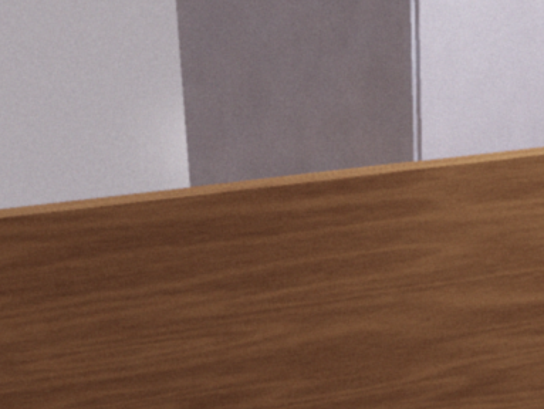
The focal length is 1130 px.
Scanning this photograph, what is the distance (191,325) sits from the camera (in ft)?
1.813

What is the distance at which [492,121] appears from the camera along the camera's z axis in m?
0.939

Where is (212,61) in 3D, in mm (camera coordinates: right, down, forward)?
(-57, -135, 1083)

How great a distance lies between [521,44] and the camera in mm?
948

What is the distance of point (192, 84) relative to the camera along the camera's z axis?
1116 mm

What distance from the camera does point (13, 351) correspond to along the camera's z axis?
52.9 cm

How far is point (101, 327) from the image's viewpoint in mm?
539

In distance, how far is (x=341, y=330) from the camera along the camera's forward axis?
0.578 meters

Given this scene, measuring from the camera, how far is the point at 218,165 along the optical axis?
1.107 m

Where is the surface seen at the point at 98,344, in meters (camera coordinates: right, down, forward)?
(-0.083, 0.067, 0.540)

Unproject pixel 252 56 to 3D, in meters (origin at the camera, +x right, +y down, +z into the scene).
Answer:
(-0.018, -0.134, 1.034)

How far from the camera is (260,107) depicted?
3.404 feet
